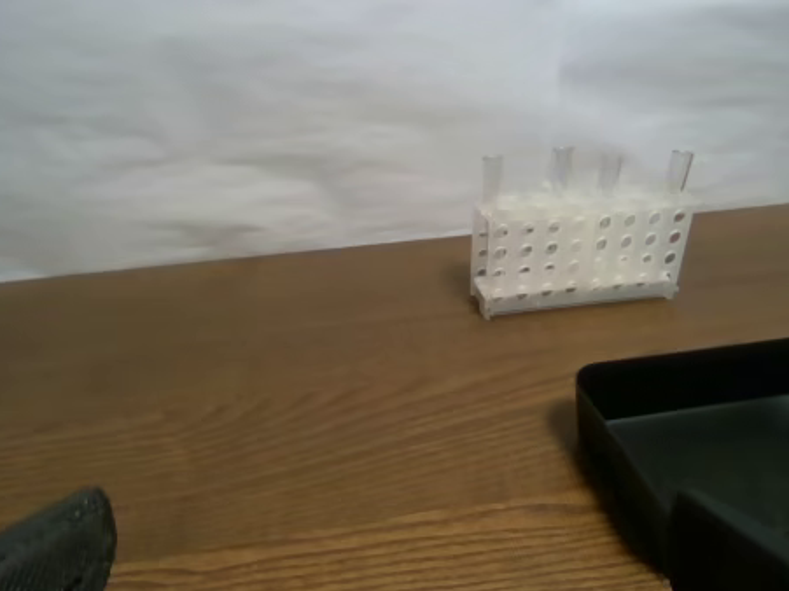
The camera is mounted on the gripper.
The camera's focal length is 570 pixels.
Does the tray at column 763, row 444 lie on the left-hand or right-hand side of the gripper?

The tray at column 763, row 444? right.

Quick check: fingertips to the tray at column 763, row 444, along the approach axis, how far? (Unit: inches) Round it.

Approx. 9 in.

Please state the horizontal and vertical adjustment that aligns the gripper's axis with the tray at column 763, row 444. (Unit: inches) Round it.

You'd move 9 in to the right and 6 in down.

